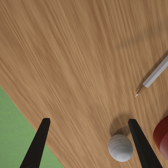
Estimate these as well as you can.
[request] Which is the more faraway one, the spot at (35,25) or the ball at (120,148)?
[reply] ball at (120,148)
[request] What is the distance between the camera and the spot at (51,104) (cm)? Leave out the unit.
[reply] 20.5
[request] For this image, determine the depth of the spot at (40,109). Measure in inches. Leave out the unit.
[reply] 8.3
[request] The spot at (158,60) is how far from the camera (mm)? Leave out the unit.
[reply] 170
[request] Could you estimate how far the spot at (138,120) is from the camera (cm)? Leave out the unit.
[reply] 21.4
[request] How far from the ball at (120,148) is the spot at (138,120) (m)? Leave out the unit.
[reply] 0.058
